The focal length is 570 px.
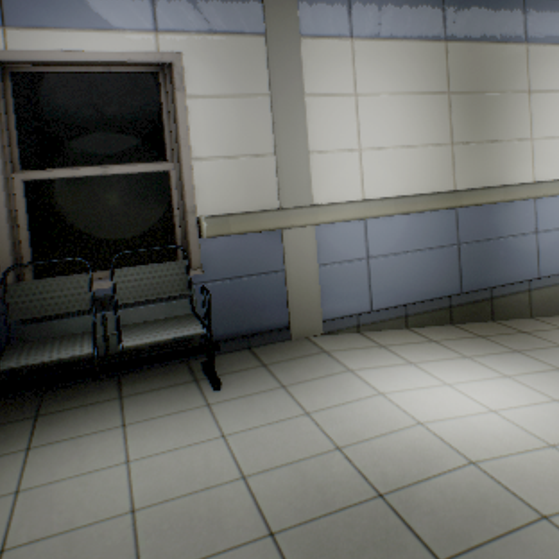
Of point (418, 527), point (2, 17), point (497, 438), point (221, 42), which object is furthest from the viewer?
point (221, 42)

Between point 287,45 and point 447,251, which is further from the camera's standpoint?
point 447,251

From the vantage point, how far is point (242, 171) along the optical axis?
15.7ft

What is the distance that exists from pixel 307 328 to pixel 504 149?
2.69 m

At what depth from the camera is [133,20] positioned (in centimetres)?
437

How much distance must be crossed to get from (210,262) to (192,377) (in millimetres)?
905

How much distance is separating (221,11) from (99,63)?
1.02 m

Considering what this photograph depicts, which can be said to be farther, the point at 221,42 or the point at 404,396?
the point at 221,42

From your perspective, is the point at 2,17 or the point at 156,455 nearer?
the point at 156,455

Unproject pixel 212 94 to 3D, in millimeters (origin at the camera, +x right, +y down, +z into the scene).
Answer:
(-524, -1515, 4621)

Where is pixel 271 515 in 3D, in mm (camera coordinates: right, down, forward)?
(-5, 995, 2705)

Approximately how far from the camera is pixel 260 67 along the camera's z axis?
468 cm

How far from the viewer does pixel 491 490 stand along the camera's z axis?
2592mm

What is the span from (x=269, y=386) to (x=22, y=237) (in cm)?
211

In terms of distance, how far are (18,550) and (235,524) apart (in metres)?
0.88

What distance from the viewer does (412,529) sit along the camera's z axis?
7.99ft

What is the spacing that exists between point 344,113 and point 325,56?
528 mm

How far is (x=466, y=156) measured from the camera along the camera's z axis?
537cm

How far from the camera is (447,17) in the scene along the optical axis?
16.6 ft

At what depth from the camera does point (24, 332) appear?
4.45m

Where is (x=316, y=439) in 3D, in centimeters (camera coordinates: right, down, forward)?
(23, 85, 331)

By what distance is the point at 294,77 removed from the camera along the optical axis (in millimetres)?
4743

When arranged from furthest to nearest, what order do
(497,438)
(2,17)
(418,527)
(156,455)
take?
(2,17) > (156,455) > (497,438) > (418,527)
